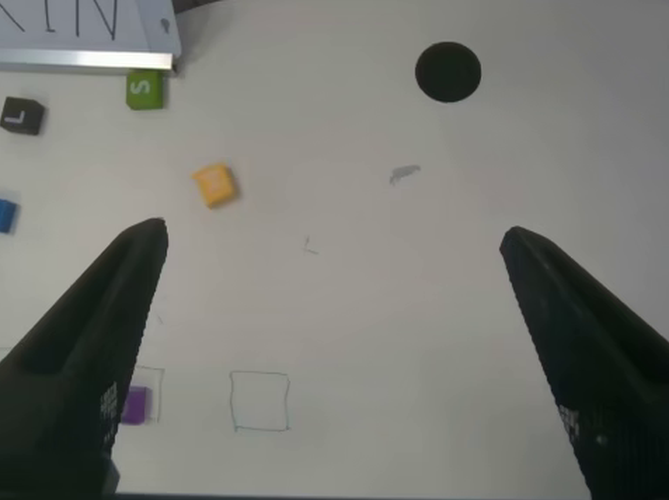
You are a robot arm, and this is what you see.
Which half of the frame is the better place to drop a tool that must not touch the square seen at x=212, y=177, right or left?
right

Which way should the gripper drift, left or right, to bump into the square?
left

